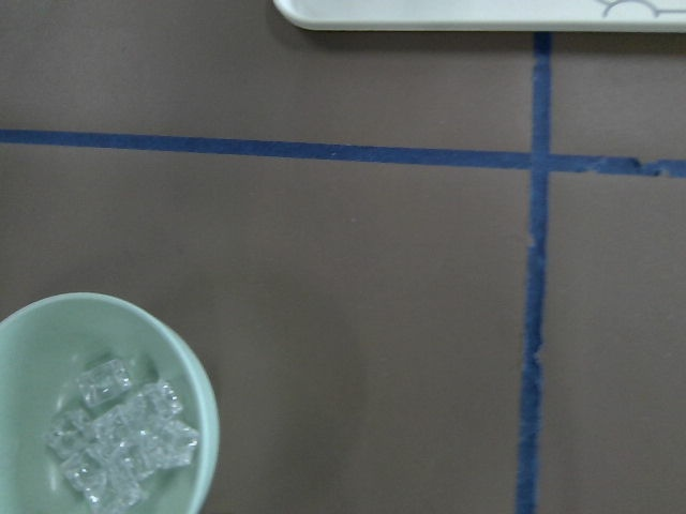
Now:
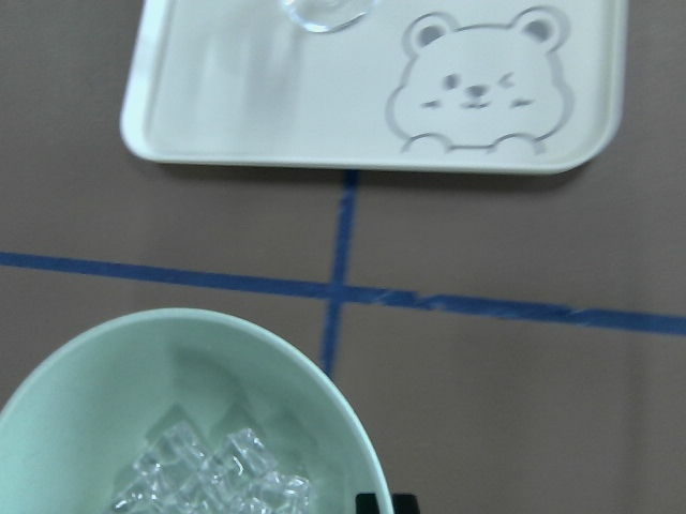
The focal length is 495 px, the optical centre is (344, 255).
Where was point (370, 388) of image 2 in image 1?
[590, 260]
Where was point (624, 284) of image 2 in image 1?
out of view
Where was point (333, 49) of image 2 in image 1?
out of view
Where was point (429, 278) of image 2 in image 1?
[648, 143]
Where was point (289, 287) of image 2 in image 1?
[482, 158]
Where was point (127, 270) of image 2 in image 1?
[277, 149]
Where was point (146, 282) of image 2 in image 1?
[302, 160]
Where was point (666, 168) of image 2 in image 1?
out of view
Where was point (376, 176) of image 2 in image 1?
[575, 42]
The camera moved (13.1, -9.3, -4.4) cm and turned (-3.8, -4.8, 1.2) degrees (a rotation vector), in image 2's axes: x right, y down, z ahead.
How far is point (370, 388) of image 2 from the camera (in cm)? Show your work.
In image 1: (590, 260)
Lens distortion: small
With the camera's turn undone = (590, 260) rotated by (3.8, 4.8, -1.2) degrees = (644, 221)
Parallax in x = 644 - 370 = 274 px
Pixels from centre = 644 - 344 = 300 px
Depth = (focal length * move right - pixels from centre * move ahead) / parallax = (495 * 13.1 - 300 * (-4.4)) / 274 = (6484.5 - (-1320)) / 274 = 7804.5 / 274 = 28.5 cm
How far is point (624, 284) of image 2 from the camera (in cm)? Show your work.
In image 1: out of view, so can't triangulate
Depth ≈ 26.0 cm
